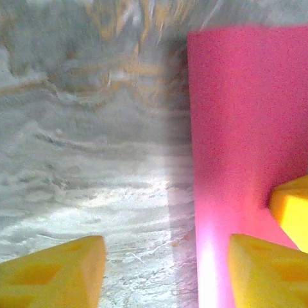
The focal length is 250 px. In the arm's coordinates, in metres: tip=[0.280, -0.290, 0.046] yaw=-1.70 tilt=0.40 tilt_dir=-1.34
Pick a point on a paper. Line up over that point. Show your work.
Paper: pixel (248, 128)
Going straight down, the gripper lands at: (140, 208)
Offset right in the image ≈ 0.055 m
Offset up in the image ≈ 0.035 m
Image right, in the arm's axes = (cos(yaw), sin(yaw)) = (cos(-1.70), sin(-1.70)) = (-0.129, -0.992)
Image up, in the arm's axes = (-sin(yaw), cos(yaw)) = (0.992, -0.129)
Move = offset right × image right + offset up × image up = 0.055 × (-0.129, -0.992) + 0.035 × (0.992, -0.129) = (0.028, -0.059) m
Goal = tip + move = (0.280, -0.290) + (0.028, -0.059) = (0.308, -0.349) m
Distance to move = √(0.028² + (-0.059)²) = 0.065 m
Already lined up (within 0.02 m)? 0.065 ≥ 0.02, so no
